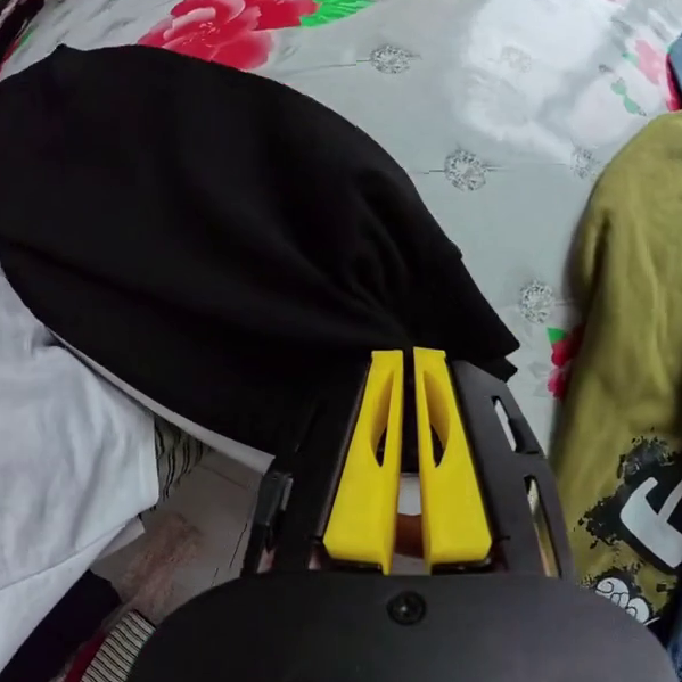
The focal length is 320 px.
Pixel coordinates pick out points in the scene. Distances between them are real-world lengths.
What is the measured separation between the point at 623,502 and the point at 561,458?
0.095 m

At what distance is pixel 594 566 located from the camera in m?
0.193

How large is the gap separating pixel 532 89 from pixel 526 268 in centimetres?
18.2

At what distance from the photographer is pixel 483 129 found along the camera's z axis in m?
0.218

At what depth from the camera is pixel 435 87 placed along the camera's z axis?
0.219 m

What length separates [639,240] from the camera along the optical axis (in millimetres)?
184

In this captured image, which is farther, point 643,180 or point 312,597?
point 643,180

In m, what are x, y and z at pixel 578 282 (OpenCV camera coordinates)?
(0.191, -0.051, 0.211)

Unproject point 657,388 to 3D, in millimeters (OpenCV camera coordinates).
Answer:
(291, 40, 198)

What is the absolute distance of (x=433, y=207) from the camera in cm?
22.8

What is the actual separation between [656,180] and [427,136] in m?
0.239

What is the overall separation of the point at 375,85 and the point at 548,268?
0.213 metres

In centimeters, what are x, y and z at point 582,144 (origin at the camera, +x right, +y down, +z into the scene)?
(21.3, -19.0, 20.8)

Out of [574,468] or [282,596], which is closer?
[282,596]

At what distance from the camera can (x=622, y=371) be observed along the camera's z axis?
19.5 cm

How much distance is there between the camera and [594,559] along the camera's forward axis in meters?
0.196

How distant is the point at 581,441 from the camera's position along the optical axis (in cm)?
20.8

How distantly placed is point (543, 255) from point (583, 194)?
0.254ft

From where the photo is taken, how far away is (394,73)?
222 millimetres

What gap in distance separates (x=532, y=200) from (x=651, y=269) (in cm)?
12.5
